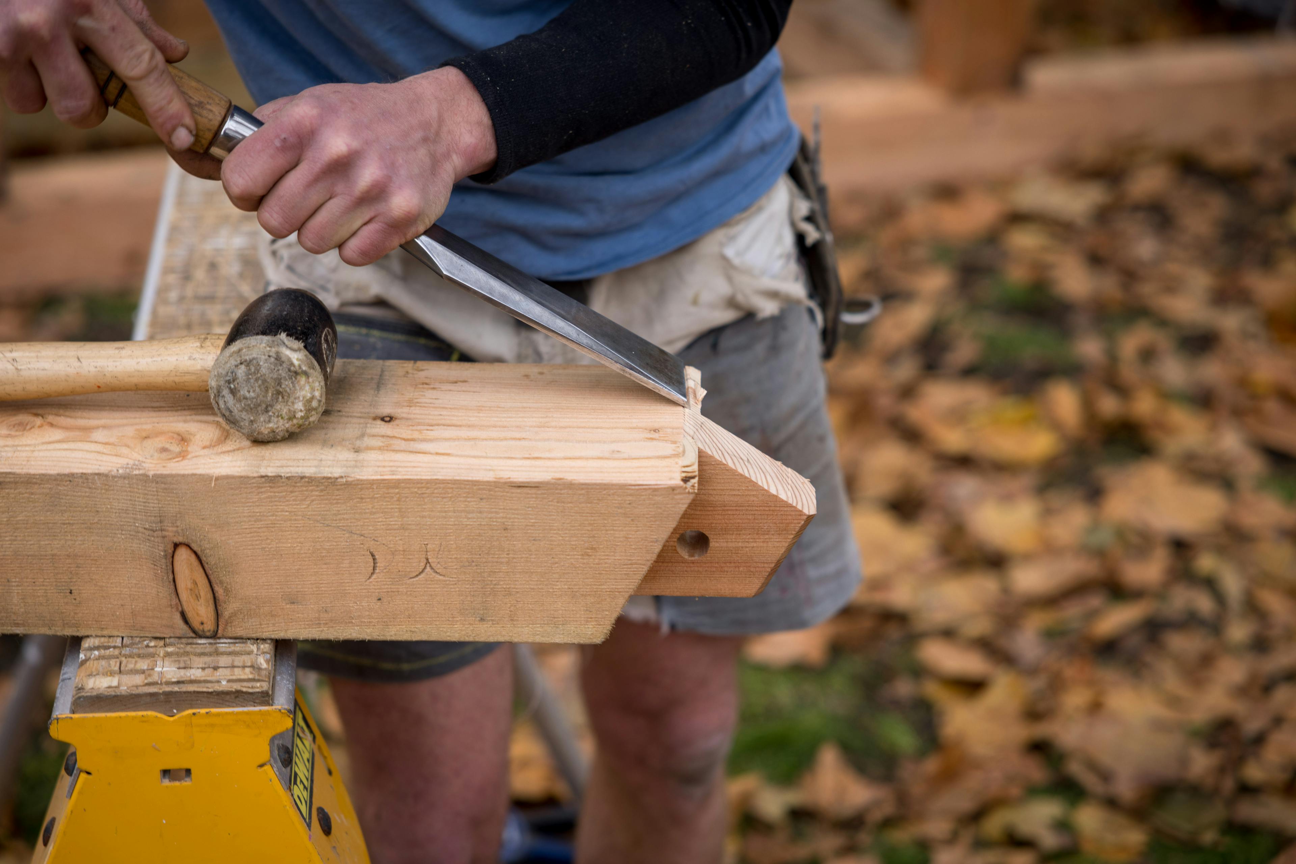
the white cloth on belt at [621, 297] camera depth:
43.1 in
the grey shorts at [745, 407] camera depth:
44.0 in
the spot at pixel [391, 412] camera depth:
35.4 in
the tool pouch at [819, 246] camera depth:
46.3 in
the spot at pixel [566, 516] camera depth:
34.1 in
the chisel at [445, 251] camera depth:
35.0 in
